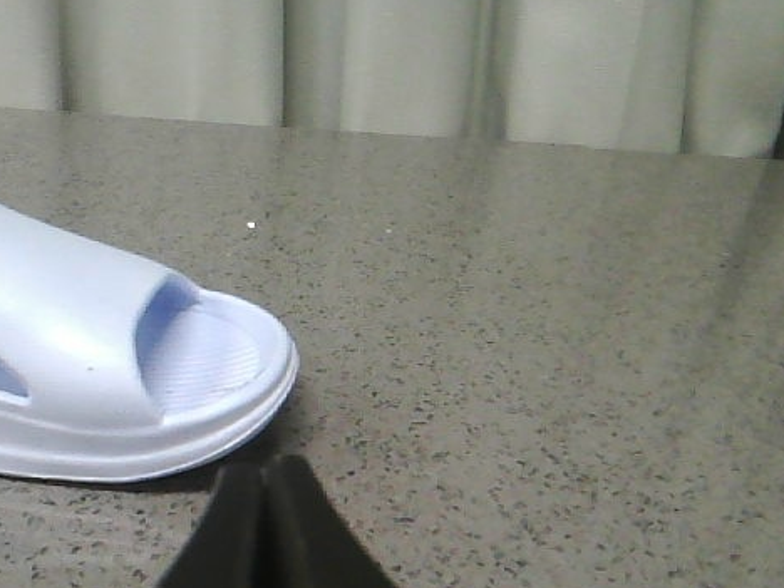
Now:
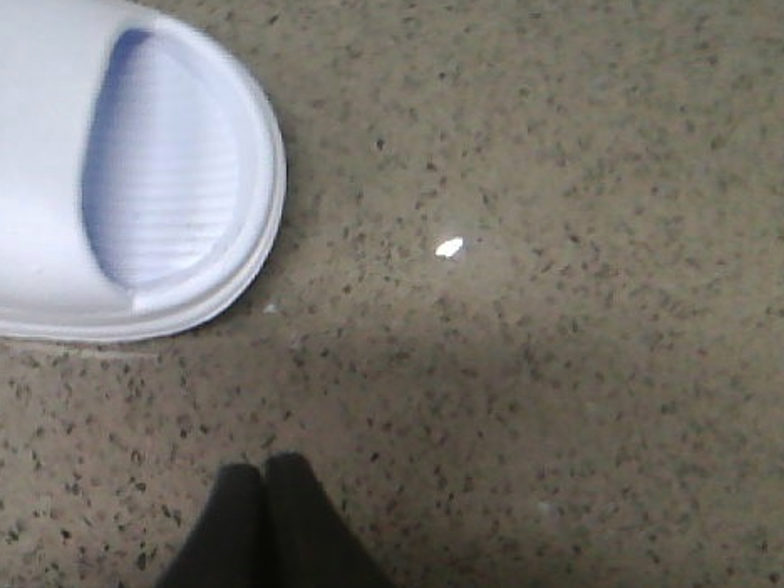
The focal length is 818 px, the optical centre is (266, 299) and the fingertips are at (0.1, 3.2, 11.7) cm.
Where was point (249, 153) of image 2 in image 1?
[269, 344]
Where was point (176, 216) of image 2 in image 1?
[203, 385]
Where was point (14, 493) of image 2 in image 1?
out of view
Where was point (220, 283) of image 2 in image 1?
[238, 411]
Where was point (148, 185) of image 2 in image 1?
[183, 372]
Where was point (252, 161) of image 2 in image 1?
[271, 346]
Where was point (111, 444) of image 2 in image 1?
[114, 563]
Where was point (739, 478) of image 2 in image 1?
out of view
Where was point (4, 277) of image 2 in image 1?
[60, 371]
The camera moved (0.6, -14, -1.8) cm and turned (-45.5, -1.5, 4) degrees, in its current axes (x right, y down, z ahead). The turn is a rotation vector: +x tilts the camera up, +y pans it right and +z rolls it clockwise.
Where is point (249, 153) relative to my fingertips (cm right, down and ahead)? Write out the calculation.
Same point in image 1: (269, 344)
Lens distortion: small
Corrected for the turn = (269, 344) rotated by (45.5, 1.5, -4) degrees = (271, -448)
Shift in y = -448 - 153 = -601 px
Pixels from centre = -448 - 299 = -747 px
Depth = (focal length · move down - pixels from centre · move ahead) / shift = (818 · (-14) - (-747) · (-1.8)) / (-601) = (-11452 - 1344.6) / (-601) = -12796.6 / (-601) = 21.3 cm
Right of the camera = (x - centre x) · depth / focal length = (249 - 266) · 21.3 / 818 = -0.4 cm
Down from the camera = (y - centre y) · depth / focal length = (153 - 299) · 21.3 / 818 = -3.8 cm
Offset = (right, down, depth) - fingertips = (-0.4, -3.8, 21.3) - (0.1, 3.2, 11.7) = (-0.5, -7.0, 9.6) cm
Between the fingers? no
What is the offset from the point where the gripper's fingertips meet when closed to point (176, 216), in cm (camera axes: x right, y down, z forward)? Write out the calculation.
Same point in image 1: (203, 385)
Lens distortion: small
Corrected for the turn = (203, 385) rotated by (45.5, 1.5, -4) degrees = (190, -368)
Shift in y = -368 - 216 = -584 px
Pixels from centre = -368 - 299 = -667 px
Depth = (focal length · move down - pixels from centre · move ahead) / shift = (818 · (-14) - (-667) · (-1.8)) / (-584) = (-11452 - 1200.6) / (-584) = -12652.6 / (-584) = 21.7 cm
Right of the camera = (x - centre x) · depth / focal length = (176 - 266) · 21.7 / 818 = -2.4 cm
Down from the camera = (y - centre y) · depth / focal length = (216 - 299) · 21.7 / 818 = -2.2 cm
Offset = (right, down, depth) - fingertips = (-2.4, -2.2, 21.7) - (0.1, 3.2, 11.7) = (-2.5, -5.4, 10.0) cm
Between the fingers? no
